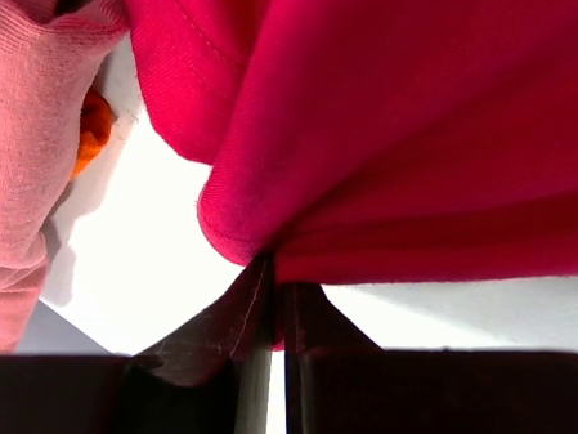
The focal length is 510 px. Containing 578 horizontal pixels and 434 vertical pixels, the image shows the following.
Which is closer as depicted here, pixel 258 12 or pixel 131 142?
pixel 258 12

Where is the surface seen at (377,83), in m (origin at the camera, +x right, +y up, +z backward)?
(0.016, 0.024, -0.090)

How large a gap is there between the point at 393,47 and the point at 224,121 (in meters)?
0.041

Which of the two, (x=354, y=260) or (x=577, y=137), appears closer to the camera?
(x=577, y=137)

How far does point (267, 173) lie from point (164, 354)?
0.141 ft

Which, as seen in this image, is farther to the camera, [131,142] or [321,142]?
[131,142]

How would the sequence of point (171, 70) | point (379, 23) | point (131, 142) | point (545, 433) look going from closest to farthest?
point (545, 433) → point (379, 23) → point (171, 70) → point (131, 142)

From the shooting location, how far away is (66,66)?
0.277ft

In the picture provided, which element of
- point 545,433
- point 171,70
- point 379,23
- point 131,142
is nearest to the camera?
point 545,433

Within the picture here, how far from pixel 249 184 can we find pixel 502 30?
0.056 meters

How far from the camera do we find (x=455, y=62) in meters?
0.084

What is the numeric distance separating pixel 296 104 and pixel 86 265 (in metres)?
0.185

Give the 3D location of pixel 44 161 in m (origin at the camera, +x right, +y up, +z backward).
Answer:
(-0.052, 0.012, -0.107)

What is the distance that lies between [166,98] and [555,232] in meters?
0.085

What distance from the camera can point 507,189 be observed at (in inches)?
3.91

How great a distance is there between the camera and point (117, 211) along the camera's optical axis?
185 millimetres

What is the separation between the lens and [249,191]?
10.9cm

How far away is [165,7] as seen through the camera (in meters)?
0.092

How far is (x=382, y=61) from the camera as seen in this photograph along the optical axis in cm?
8.7

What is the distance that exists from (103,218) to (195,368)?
0.461ft

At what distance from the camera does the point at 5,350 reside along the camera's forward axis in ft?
0.851

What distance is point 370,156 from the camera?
102mm

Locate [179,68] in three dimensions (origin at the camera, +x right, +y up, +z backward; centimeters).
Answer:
(-2.2, 3.0, -10.2)
